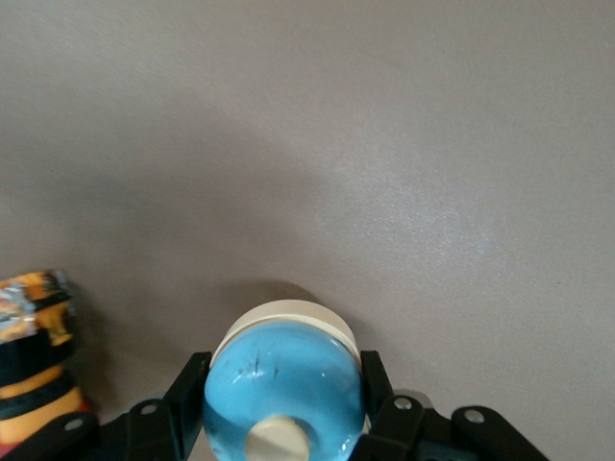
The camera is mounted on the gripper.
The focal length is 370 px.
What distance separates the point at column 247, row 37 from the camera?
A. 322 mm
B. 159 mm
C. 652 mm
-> B
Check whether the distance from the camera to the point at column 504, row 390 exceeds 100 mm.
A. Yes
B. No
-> A
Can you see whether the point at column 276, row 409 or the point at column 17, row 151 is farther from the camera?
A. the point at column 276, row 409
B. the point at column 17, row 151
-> B
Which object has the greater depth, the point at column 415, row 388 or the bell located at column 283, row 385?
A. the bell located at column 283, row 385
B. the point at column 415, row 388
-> B
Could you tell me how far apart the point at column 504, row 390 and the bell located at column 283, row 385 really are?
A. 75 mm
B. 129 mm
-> B
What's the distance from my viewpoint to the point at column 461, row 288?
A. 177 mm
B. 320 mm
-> A
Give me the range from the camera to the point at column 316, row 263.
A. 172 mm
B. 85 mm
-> A
